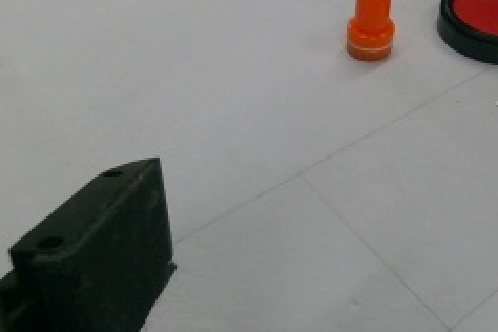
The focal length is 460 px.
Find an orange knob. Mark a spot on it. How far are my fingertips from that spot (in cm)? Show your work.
Where the fingertips would meet: at (333, 209), depth ≈ 10.8 cm
Orange knob: at (370, 26), depth ≈ 23.8 cm
Ahead = object depth - fingertip depth = 23.8 - 10.8 = 13.0 cm
Right of the fingertips ≈ 2.5 cm
Down from the fingertips ≈ -10.2 cm
Total distance = sqrt(ahead^2 + right^2 + down^2) = sqrt(13.0^2 + 2.5^2 + (-10.2)^2) = 16.7 cm
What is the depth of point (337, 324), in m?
0.162
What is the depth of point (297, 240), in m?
0.183
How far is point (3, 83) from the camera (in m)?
0.238
